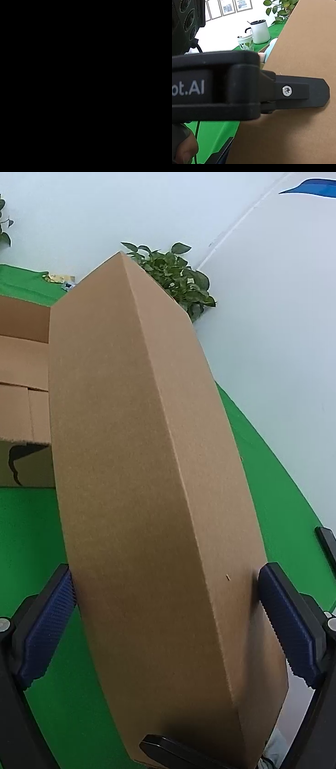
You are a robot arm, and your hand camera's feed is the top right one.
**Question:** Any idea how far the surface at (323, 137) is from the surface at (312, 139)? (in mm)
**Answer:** ~7 millimeters.

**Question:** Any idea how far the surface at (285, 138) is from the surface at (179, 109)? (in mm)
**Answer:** ~64 millimeters.

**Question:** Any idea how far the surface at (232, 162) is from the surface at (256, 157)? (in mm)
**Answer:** ~17 millimeters.

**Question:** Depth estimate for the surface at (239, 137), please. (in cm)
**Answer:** ~8.8 centimeters.

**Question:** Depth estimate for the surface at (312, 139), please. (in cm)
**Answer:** ~7.4 centimeters.

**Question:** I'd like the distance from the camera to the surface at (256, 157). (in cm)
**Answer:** ~7.7 centimeters.

